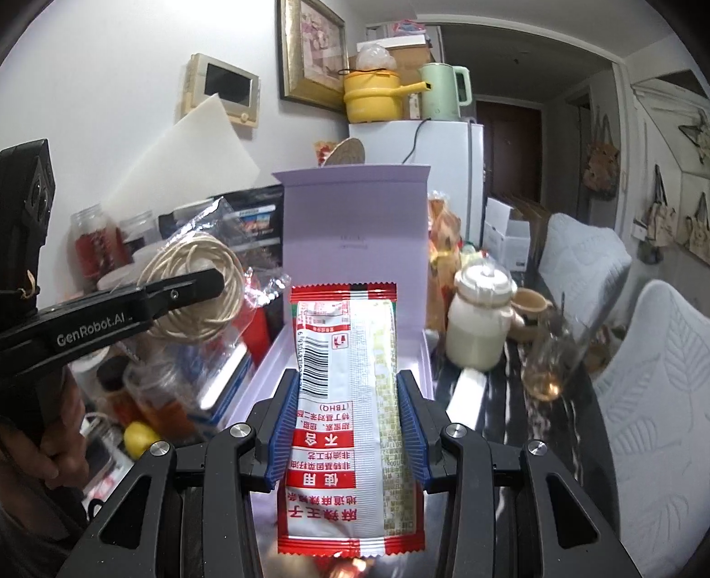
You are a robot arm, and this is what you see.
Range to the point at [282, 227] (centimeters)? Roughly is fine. 43 cm
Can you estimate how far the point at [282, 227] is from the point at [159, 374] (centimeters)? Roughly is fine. 28 cm
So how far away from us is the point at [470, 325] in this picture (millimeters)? 360 mm
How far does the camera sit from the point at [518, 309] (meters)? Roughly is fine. 0.42 m
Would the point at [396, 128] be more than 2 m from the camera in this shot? No
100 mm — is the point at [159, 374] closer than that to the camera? No
